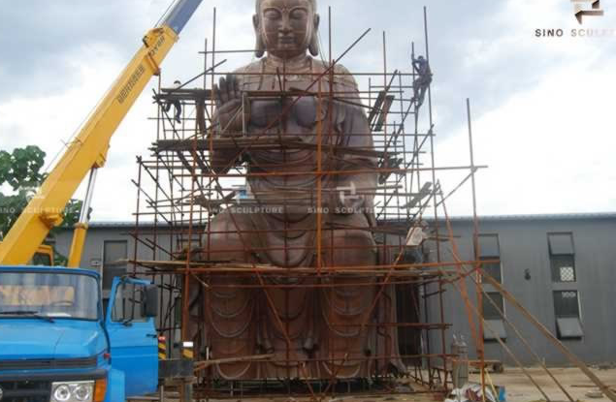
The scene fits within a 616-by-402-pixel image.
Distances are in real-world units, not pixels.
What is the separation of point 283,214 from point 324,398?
3355 mm

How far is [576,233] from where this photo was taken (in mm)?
19557

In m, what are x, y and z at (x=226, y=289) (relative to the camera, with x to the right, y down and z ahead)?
(-1.39, 1.50, 11.84)

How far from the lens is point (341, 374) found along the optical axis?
1170 centimetres

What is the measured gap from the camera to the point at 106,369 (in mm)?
5860

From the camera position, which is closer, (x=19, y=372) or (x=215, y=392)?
(x=19, y=372)

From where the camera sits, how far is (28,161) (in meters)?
13.8

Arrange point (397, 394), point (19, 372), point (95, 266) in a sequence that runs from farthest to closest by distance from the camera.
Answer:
point (95, 266) → point (397, 394) → point (19, 372)

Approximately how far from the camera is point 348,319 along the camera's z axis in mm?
11855

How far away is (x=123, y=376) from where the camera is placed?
6.39 metres

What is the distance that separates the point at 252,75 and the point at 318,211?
3837mm

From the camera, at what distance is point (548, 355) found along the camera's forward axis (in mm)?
18884

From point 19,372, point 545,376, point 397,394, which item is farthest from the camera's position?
point 545,376

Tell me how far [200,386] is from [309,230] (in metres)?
3.24

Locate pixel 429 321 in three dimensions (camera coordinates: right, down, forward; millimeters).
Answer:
(2865, 2842, 16511)

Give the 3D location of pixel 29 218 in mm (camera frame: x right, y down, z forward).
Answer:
(-3688, 231, 9144)

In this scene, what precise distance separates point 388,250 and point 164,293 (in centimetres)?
823

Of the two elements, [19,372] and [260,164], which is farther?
[260,164]

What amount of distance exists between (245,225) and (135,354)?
5.25m

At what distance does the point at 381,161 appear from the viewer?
44.6ft

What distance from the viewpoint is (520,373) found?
55.4ft

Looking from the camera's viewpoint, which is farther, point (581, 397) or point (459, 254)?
point (459, 254)

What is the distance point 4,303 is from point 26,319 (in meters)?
0.30
